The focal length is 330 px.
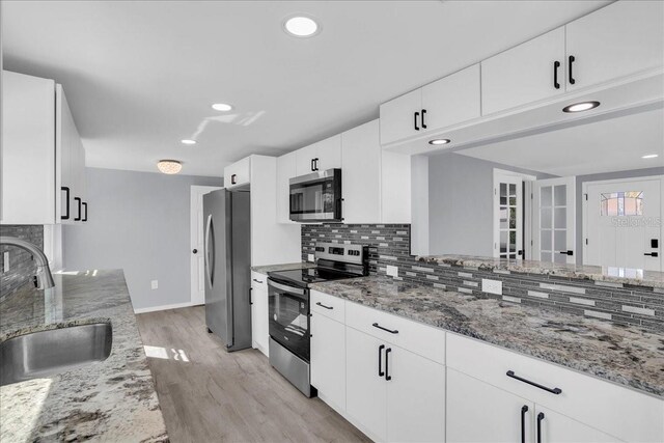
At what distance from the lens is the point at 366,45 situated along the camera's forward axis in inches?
60.9

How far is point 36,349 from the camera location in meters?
1.40

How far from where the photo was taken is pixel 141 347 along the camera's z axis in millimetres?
1179

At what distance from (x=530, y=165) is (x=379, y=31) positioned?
93.4 inches

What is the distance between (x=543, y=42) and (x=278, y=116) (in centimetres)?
175

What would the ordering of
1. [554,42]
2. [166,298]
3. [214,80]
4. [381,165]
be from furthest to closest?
[166,298] → [381,165] → [214,80] → [554,42]

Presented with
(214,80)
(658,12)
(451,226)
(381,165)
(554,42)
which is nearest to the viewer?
(658,12)

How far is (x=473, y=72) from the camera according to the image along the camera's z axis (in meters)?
1.70

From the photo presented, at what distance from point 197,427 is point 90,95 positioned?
2299 mm

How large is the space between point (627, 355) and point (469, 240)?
2.14 metres

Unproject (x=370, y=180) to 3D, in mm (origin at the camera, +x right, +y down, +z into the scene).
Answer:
(289, -308, 2434)

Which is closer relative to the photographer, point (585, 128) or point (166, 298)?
point (585, 128)

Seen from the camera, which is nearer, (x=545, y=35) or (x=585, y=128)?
(x=545, y=35)

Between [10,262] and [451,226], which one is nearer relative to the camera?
[10,262]

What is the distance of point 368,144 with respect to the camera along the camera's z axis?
2.44 m

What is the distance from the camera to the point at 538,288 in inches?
69.6

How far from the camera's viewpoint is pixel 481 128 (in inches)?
70.3

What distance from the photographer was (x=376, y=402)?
1.90m

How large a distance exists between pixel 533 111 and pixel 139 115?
2595 millimetres

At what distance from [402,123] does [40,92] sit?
1898 millimetres

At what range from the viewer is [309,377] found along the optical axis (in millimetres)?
2500

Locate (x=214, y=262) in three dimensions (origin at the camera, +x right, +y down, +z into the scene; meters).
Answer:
(-1.33, 0.47, 3.71)

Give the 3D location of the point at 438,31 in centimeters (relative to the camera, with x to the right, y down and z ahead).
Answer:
(47, -83, 144)
